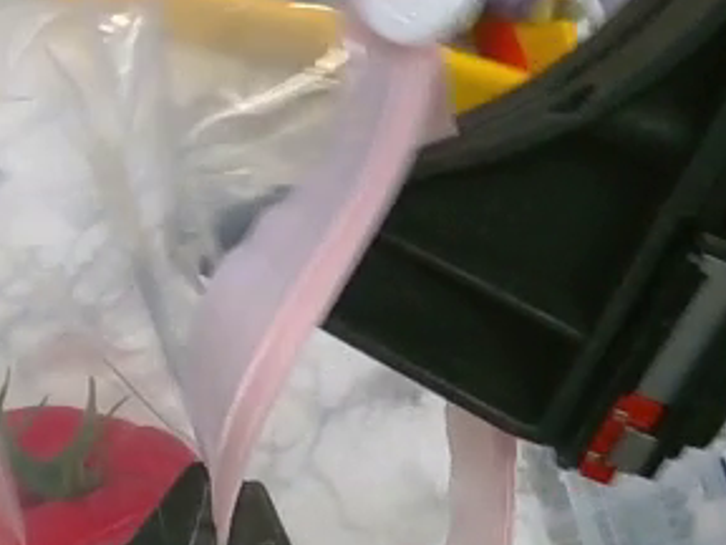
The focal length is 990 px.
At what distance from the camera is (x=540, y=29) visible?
0.736 metres

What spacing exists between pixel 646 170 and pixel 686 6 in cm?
2.8

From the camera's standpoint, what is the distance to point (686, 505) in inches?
25.93

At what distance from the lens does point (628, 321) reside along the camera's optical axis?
0.189 metres

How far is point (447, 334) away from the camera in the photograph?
0.673 feet

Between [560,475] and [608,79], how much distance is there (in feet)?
1.653

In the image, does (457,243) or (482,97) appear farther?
(482,97)

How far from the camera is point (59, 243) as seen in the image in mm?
426

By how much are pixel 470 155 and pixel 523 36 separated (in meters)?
0.583

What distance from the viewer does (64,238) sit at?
1.402 feet

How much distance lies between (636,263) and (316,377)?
400 millimetres

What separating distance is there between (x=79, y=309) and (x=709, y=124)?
0.307 metres

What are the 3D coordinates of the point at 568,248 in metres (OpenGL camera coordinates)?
(0.039, 0.004, -0.196)

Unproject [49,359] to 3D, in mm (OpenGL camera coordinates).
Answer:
(-134, -37, -408)

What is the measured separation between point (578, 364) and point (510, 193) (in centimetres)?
3.5

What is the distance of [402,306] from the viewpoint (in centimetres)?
20.5

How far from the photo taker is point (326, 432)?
563 millimetres

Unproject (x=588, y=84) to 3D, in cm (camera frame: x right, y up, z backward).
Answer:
(4.0, 3.3, -18.6)

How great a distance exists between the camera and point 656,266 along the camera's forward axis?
0.184 m
